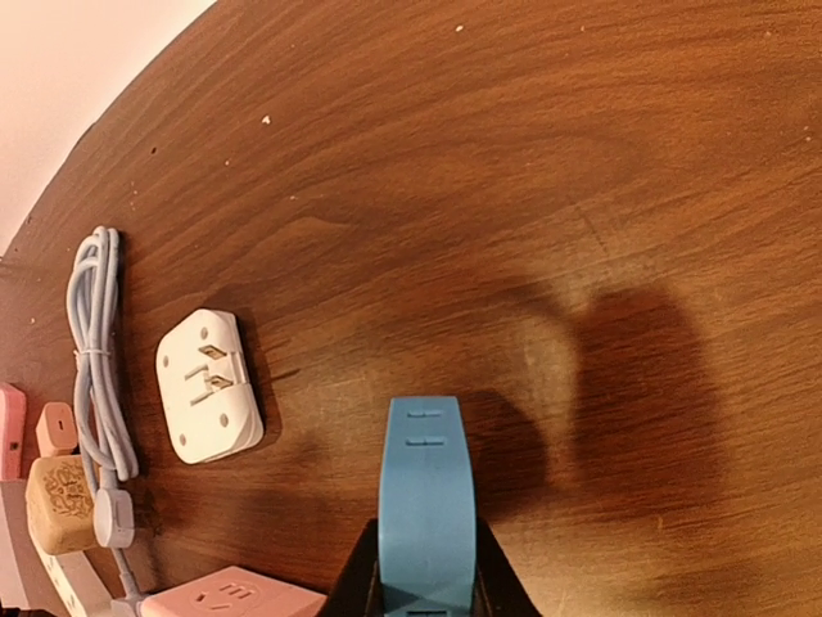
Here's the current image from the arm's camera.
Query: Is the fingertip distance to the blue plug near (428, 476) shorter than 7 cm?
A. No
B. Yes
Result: B.
